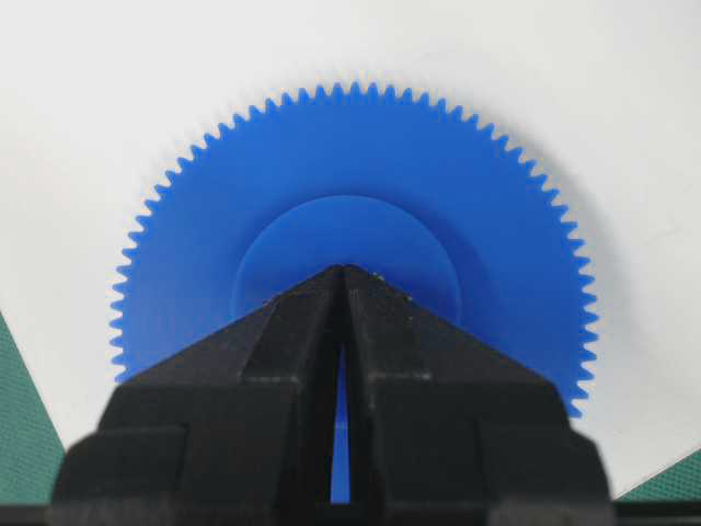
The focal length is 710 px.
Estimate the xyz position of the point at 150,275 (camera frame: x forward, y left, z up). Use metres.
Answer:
(0.176, 0.048, -0.001)

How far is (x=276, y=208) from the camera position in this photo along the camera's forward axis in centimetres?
17.4

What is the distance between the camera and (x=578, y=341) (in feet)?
0.571

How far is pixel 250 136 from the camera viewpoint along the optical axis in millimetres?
177

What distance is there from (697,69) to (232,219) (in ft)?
0.429

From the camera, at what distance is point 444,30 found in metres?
0.199

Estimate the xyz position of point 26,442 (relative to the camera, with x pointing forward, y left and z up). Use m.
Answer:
(0.205, 0.092, -0.049)

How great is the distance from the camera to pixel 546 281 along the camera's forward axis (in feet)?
0.571

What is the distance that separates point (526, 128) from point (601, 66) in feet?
0.088

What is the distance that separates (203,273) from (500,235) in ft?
0.240

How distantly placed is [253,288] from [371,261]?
0.029 meters

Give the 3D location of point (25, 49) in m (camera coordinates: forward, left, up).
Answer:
(0.213, 0.096, 0.067)

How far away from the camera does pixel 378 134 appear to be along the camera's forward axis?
176 mm

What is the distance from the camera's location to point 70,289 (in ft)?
0.672

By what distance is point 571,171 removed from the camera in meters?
0.195

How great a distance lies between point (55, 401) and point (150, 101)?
0.090 metres

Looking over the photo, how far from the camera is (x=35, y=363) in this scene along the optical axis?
0.667 ft

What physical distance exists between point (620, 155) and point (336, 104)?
3.13 inches
